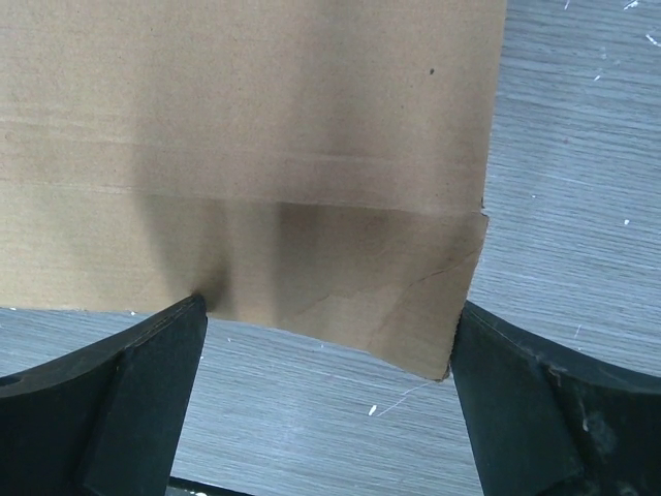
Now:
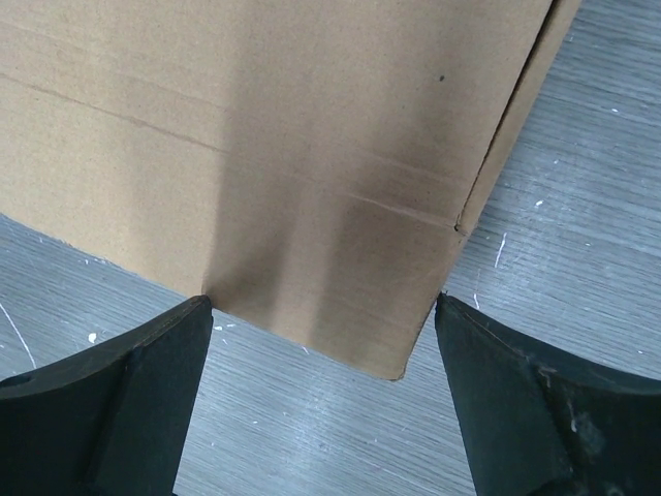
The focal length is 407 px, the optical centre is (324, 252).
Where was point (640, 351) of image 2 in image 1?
[534, 196]
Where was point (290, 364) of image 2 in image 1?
hidden
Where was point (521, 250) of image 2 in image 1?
hidden
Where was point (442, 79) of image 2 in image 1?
moved
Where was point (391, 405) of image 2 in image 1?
hidden
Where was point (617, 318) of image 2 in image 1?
[509, 168]
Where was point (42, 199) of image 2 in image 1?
out of view
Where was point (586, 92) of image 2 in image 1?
out of view
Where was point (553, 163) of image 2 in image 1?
hidden
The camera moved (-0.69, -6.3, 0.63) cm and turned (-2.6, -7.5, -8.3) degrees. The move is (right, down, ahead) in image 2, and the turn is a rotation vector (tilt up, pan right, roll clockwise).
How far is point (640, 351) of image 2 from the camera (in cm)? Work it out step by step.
Match in image 1: (534, 196)
Lens distortion: small
Corrected for the turn = (534, 196) rotated by (2.6, 7.5, 8.3) degrees = (616, 209)
Disparity in y = 209 - 351 = -142 px
Pixels from centre = 209 - 252 = -43 px
Depth = (focal length · move down - pixels from centre · move ahead) / disparity = (407 · (-6.3) - (-43) · 0.63) / (-142) = (-2564.1 - (-27.09)) / (-142) = -2537.01 / (-142) = 17.9 cm
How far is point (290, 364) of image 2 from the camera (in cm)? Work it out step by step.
Match in image 1: hidden, so can't triangulate
Depth ≈ 23.1 cm
